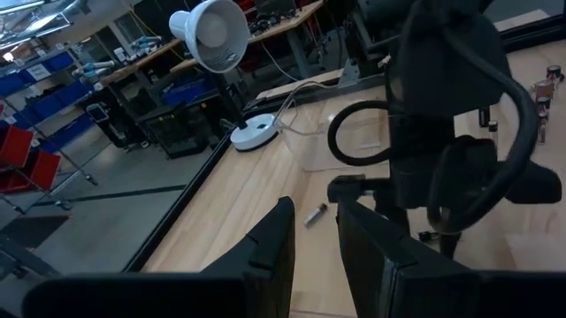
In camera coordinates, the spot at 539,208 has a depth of 1.0 feet.
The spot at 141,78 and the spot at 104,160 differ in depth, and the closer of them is the spot at 141,78.
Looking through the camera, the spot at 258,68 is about 11.7 feet away.
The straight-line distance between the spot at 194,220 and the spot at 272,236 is 1.7 feet.
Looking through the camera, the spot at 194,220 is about 1.8 feet away.
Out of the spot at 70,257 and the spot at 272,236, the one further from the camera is the spot at 70,257.
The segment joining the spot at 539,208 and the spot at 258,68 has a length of 11.6 feet.
